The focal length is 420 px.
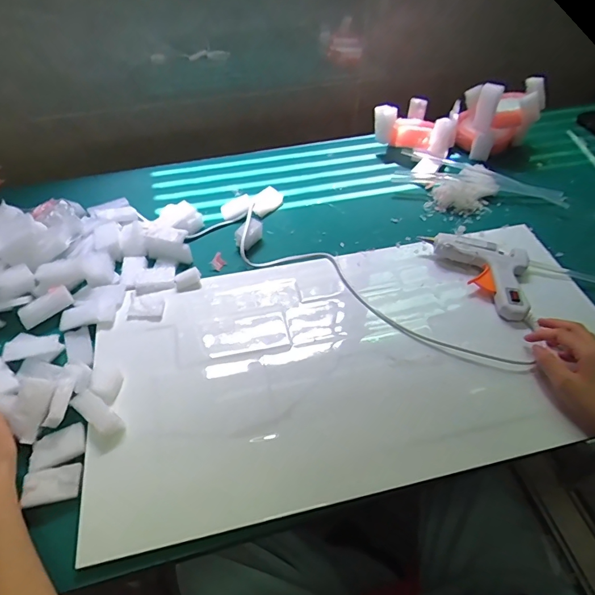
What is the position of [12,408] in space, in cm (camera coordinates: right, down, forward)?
(-27.9, 10.9, 41.0)

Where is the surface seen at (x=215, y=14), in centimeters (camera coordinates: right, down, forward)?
(-13.5, -46.7, 69.0)

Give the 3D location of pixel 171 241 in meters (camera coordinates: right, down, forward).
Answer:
(-0.168, -0.075, 0.555)

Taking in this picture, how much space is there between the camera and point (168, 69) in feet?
2.48

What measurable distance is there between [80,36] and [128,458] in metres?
0.66

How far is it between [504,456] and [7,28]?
900 millimetres

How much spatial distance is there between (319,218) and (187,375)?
31.1 cm

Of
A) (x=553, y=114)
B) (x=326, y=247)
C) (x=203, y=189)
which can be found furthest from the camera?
(x=553, y=114)

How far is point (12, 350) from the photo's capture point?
469 mm

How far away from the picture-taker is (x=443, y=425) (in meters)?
0.43

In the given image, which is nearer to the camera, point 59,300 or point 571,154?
point 59,300

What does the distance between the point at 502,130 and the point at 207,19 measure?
53.2cm

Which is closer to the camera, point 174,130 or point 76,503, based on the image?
point 76,503

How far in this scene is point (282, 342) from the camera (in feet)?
1.60

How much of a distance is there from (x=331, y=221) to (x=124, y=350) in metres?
0.34

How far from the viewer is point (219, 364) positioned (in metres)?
0.47

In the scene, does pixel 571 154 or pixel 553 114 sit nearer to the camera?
pixel 571 154

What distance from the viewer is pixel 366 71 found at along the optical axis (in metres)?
0.85

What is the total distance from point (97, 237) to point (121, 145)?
1.147 ft

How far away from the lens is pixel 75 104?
2.462 ft

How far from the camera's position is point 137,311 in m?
0.50

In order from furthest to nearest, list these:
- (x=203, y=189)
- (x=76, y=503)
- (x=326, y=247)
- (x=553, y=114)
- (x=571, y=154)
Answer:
1. (x=553, y=114)
2. (x=571, y=154)
3. (x=203, y=189)
4. (x=326, y=247)
5. (x=76, y=503)

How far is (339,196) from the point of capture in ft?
2.21
